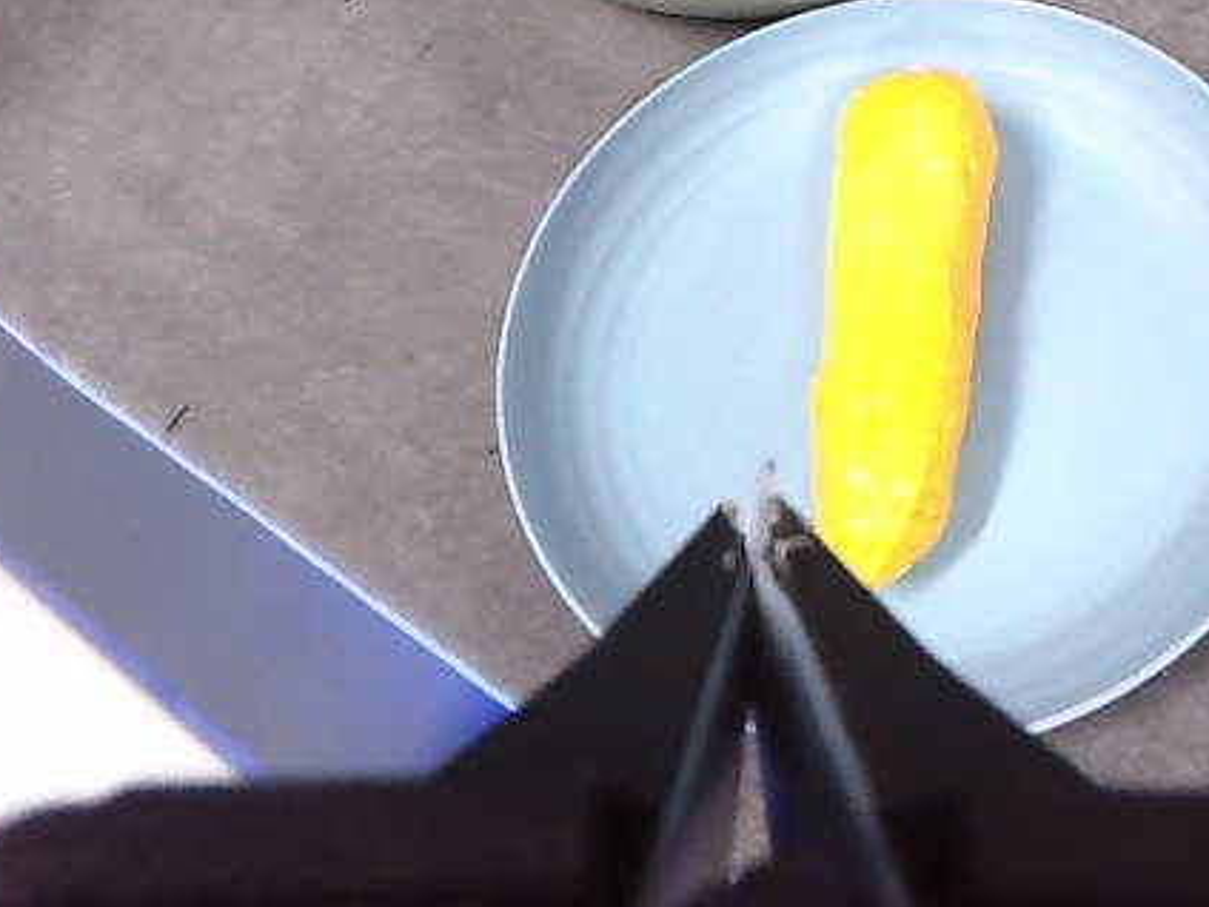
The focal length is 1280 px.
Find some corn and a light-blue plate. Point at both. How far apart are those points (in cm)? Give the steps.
Corn: at (913, 149), depth ≈ 31.5 cm
Light-blue plate: at (1153, 369), depth ≈ 30.9 cm
Difference in the image plane ≈ 7.8 cm
Depth difference = 31.5 − 30.9 = 0.6 cm
Total distance = √(difference in the image plane² + depth difference²) = √(7.8² + 0.6²) = 7.8 cm
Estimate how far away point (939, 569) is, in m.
0.300
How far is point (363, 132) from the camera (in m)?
0.413
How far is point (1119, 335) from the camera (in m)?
0.315
